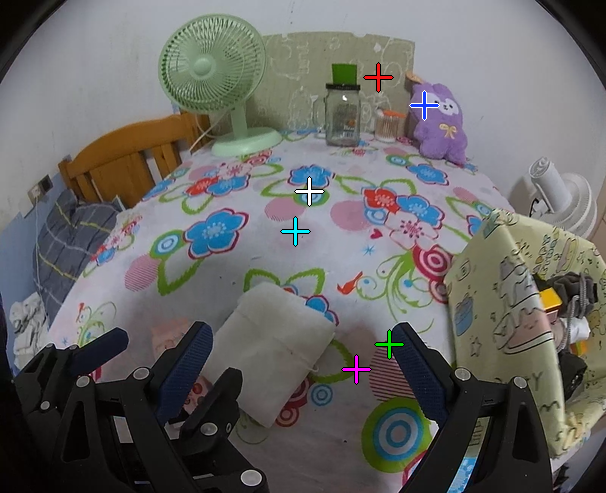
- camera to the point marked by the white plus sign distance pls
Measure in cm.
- about 32cm
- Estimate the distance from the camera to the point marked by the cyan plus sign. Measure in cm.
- about 26cm
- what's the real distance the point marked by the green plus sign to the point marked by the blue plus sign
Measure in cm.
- about 51cm
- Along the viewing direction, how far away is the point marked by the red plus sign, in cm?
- about 42cm
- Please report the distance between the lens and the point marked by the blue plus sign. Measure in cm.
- about 38cm
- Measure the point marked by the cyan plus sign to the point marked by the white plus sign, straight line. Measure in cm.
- about 9cm
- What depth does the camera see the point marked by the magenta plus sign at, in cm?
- about 15cm
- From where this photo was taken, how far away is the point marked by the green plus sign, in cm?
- about 16cm
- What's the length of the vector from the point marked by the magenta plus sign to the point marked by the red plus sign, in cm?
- about 61cm
